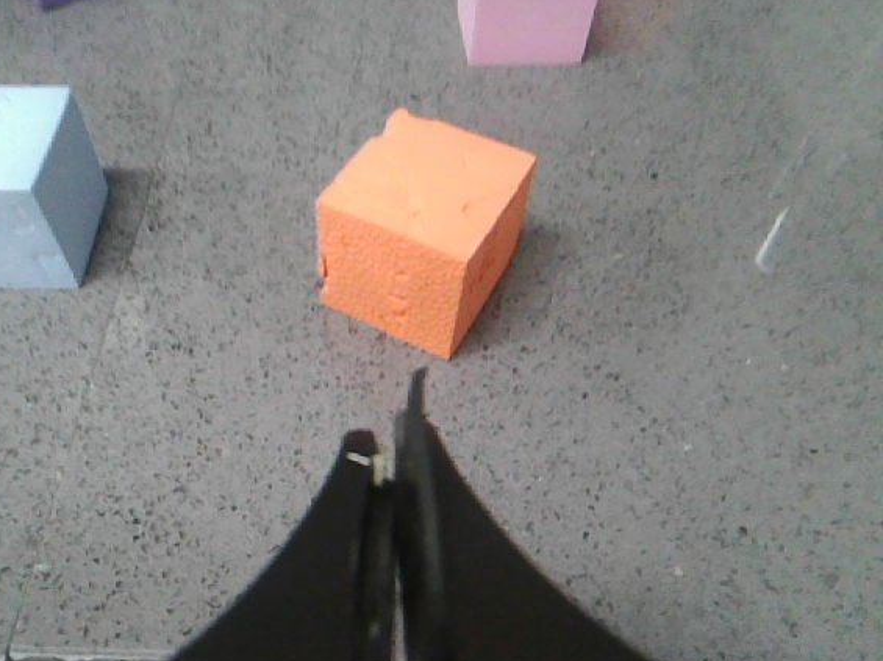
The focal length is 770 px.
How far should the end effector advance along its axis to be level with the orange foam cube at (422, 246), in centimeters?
14.6 centimeters forward.
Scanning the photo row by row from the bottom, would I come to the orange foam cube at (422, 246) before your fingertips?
No.
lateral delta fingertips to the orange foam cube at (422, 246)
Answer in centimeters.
Around 1.1 centimeters to the right.
